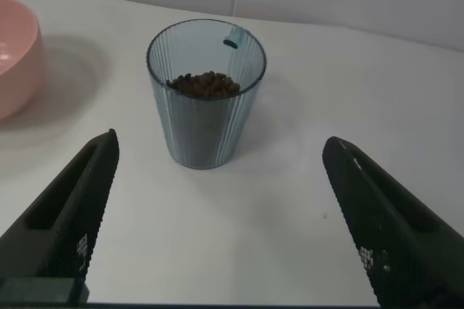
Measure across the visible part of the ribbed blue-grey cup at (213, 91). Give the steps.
Real span ≈ 12.2 cm
Opposite edges: (196, 20), (229, 158)
Apparent span = sqrt((229 - 196)^2 + (158 - 20)^2) = 142 px
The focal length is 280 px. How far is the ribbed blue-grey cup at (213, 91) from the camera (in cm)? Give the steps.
Distance = focal length * real span / apparent span = 280 * 12.2 / 142 = 24.1 cm
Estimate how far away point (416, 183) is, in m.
0.275
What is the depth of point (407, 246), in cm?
7.4
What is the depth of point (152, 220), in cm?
24.5
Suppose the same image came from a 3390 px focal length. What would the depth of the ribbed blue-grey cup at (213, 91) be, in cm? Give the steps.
Distance = focal length * real span / apparent span = 3390 * 12.2 / 142 = 291.3 cm
